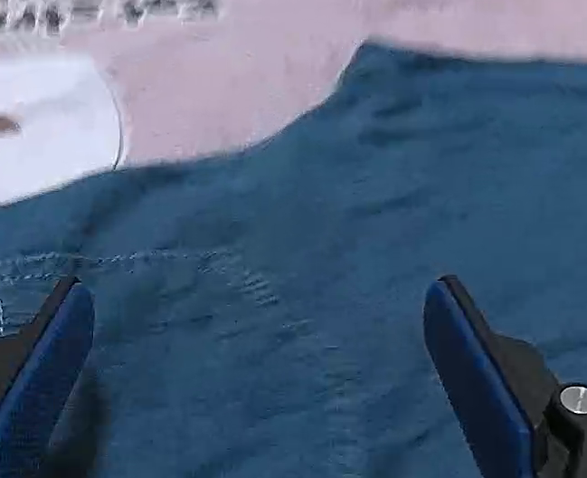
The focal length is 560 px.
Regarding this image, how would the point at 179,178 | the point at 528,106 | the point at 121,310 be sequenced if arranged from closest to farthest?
1. the point at 121,310
2. the point at 179,178
3. the point at 528,106

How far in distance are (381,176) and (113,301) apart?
115 mm

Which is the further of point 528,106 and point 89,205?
point 528,106

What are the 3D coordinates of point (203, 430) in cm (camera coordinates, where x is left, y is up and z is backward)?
(2.4, -5.5, -15.0)

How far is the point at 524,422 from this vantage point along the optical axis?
2.96 inches

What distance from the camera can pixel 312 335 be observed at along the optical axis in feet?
0.57

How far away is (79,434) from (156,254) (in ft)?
0.20

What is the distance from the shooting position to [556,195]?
0.24 metres

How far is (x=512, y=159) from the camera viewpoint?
0.24 m

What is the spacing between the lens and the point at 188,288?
171 millimetres

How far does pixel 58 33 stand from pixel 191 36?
0.07 metres

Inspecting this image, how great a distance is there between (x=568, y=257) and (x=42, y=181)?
213 millimetres

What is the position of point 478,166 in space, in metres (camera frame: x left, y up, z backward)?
(-0.082, 0.030, -0.236)

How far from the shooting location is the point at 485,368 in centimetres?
8.8

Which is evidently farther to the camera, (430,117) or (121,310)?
(430,117)

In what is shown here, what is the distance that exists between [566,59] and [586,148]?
0.08 meters

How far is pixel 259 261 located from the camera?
0.605 feet

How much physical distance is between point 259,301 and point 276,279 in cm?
1.0

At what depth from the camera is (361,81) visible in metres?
0.24

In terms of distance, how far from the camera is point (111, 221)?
17.1 centimetres

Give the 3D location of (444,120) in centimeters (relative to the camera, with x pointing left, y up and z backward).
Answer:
(-7.0, 5.3, -24.7)

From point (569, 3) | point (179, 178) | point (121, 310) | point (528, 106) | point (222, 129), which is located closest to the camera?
point (121, 310)

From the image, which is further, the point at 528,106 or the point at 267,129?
the point at 528,106
